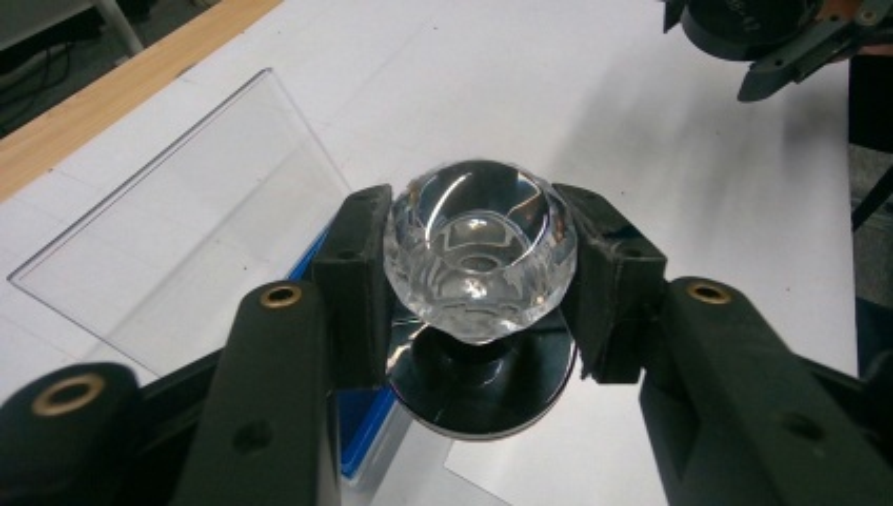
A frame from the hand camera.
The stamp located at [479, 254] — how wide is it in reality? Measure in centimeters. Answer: approx. 3.3 cm
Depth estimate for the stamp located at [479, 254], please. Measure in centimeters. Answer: approx. 9.9 cm
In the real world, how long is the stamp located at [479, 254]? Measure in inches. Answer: approx. 2.5 in
